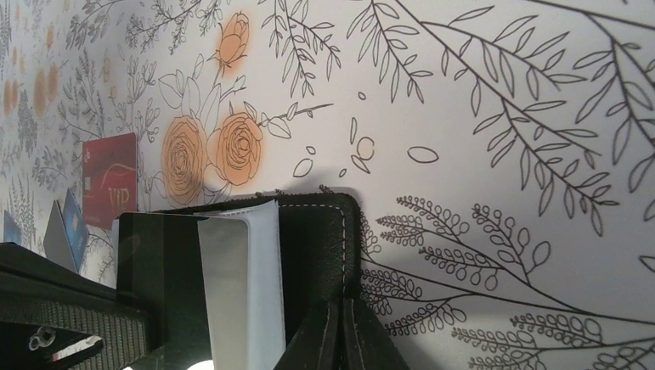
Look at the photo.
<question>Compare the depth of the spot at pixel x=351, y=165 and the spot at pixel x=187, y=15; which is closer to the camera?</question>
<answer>The spot at pixel x=351, y=165, it seems.</answer>
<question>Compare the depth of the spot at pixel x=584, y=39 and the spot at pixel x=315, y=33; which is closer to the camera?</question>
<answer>The spot at pixel x=584, y=39, it seems.</answer>
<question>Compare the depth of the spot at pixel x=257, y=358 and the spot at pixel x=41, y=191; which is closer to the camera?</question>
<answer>The spot at pixel x=257, y=358, it seems.</answer>
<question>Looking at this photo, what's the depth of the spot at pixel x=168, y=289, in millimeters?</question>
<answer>Its depth is about 134 mm.</answer>
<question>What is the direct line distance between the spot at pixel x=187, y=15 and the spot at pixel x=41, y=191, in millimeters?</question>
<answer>About 264 mm apart.</answer>
